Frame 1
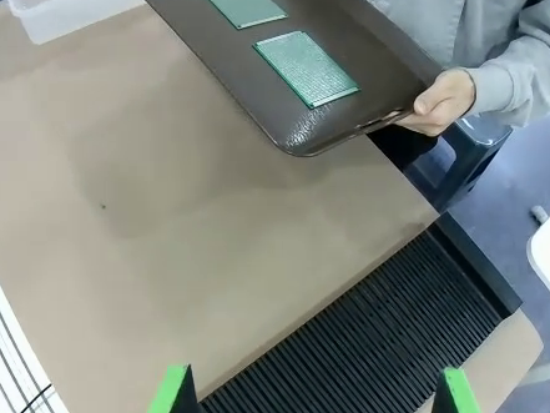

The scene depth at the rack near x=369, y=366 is 52.8 cm.
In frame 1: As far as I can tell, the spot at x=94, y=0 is 70.8 cm from the camera.
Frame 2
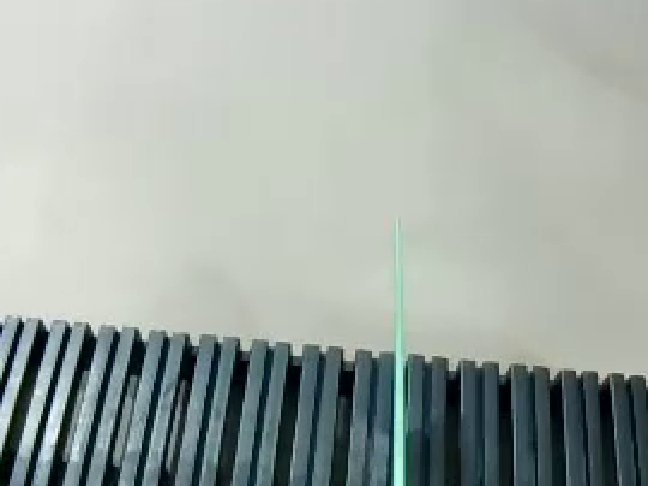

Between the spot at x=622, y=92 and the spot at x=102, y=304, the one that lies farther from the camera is the spot at x=622, y=92.
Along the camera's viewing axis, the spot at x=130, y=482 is 23.1 cm out.
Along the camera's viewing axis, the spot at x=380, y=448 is 24.2 cm out.
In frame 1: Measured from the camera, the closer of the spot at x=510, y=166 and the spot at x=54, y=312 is the spot at x=54, y=312.
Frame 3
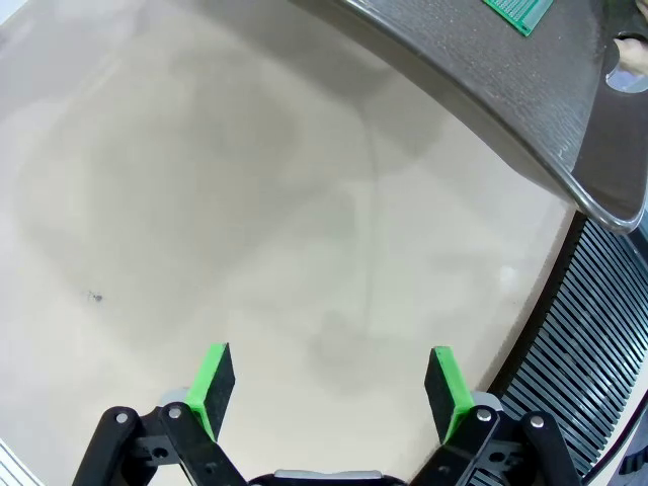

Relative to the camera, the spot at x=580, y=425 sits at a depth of 26.2 cm.
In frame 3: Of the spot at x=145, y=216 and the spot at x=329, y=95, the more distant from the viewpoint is the spot at x=329, y=95.
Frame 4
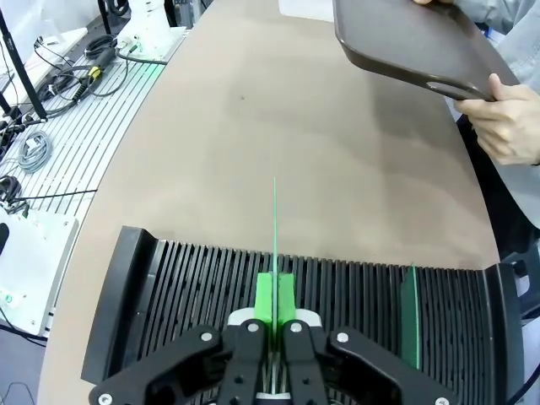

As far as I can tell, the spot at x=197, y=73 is 55.2 cm from the camera.
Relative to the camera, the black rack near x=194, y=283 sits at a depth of 31.1 cm.
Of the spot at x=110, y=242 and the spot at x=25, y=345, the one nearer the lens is the spot at x=110, y=242.
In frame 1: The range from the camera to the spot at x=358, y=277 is 60.6 cm.
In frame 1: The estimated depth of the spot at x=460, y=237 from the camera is 60.9 cm.
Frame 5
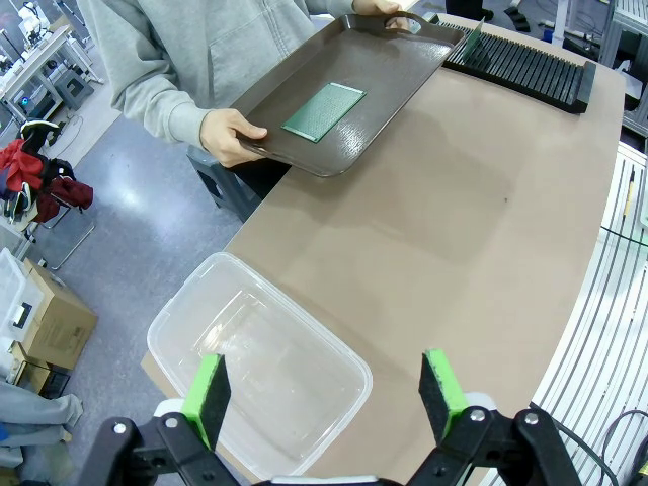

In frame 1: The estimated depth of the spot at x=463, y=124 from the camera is 142.8 cm.
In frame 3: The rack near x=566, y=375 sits 27.0 cm from the camera.
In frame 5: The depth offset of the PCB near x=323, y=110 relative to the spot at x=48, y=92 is -238.5 cm.
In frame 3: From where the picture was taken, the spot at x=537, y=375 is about 26.2 cm away.
